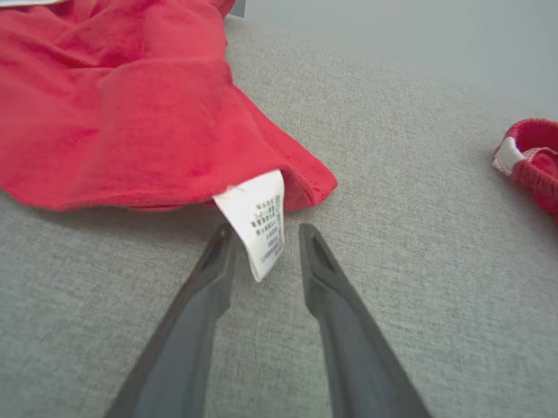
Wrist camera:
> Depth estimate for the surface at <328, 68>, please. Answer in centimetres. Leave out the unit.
25
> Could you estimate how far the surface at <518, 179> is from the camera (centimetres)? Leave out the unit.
18
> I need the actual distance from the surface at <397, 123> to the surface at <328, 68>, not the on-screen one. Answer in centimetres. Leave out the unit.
8
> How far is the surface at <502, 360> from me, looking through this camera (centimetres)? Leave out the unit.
12
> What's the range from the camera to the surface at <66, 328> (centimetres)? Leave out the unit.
9
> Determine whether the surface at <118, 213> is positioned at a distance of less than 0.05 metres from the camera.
No
